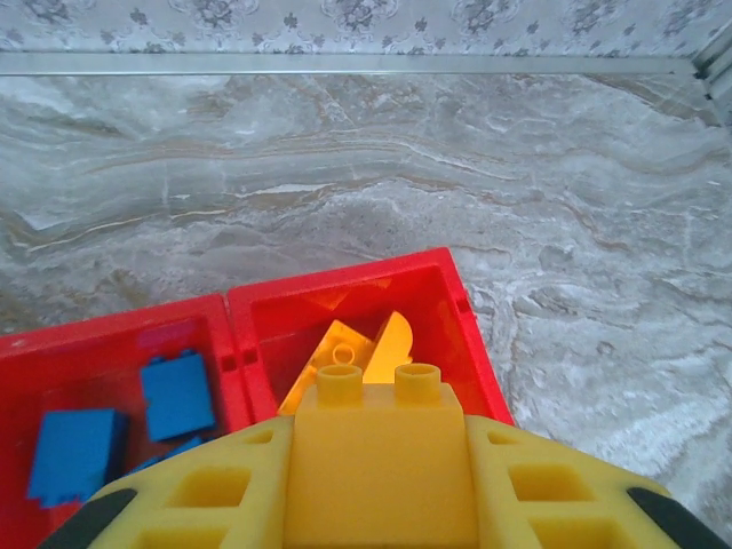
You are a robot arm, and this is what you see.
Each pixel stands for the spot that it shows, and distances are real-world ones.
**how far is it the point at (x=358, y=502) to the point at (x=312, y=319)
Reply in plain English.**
The Euclidean distance from the point at (x=358, y=502) to the point at (x=312, y=319) measures 20.8 centimeters.

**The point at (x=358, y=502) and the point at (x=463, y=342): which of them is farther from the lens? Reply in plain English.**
Checking the point at (x=358, y=502) against the point at (x=463, y=342), the farther from the camera turns out to be the point at (x=463, y=342).

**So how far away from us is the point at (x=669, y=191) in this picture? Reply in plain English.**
The photo places the point at (x=669, y=191) at a depth of 40.7 centimeters.

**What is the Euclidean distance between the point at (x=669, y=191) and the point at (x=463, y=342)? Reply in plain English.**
The segment joining the point at (x=669, y=191) and the point at (x=463, y=342) has a length of 30.5 centimeters.

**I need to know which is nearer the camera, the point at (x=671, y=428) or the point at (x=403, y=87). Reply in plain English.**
The nearer to the camera, of the point at (x=671, y=428) and the point at (x=403, y=87), is the point at (x=671, y=428).

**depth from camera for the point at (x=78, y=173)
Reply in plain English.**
Relative to the camera, the point at (x=78, y=173) sits at a depth of 30.2 centimeters.

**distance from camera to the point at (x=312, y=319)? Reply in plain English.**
The point at (x=312, y=319) sits 27.5 centimeters from the camera.

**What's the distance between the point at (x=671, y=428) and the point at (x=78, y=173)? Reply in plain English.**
The Euclidean distance from the point at (x=671, y=428) to the point at (x=78, y=173) measures 45.5 centimeters.

